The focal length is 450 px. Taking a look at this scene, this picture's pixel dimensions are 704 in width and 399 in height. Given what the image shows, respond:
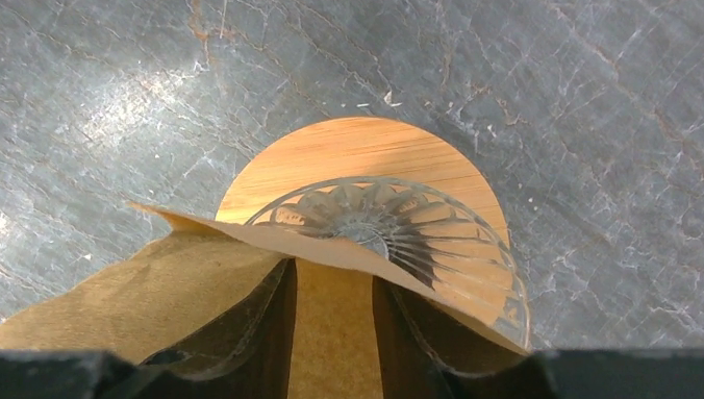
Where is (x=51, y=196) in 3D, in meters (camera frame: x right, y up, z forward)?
(-0.218, 0.002, 0.317)

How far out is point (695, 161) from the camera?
0.318 metres

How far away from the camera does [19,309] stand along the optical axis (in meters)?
0.338

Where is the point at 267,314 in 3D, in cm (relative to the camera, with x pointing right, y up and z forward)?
(-1.8, -2.5, 9.5)

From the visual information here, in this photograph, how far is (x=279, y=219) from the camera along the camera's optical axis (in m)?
0.172

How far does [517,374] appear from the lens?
0.039 metres

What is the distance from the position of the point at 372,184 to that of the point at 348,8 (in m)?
0.169

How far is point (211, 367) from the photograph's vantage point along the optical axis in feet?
0.215

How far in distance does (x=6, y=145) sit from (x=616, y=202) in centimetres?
43.4

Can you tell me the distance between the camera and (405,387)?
82 mm

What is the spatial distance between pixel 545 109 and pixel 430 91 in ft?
0.259

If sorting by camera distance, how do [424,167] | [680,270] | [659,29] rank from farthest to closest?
[680,270], [659,29], [424,167]

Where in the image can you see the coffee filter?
[109, 299]

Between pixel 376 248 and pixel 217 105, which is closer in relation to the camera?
pixel 376 248

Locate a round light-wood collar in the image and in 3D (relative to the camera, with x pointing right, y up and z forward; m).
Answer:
(358, 153), at (0.002, 0.017, 0.167)

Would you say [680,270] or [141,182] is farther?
[680,270]

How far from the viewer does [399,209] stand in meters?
0.172

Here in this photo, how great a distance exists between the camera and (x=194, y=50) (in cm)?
29.6

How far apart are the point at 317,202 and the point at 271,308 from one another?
75mm
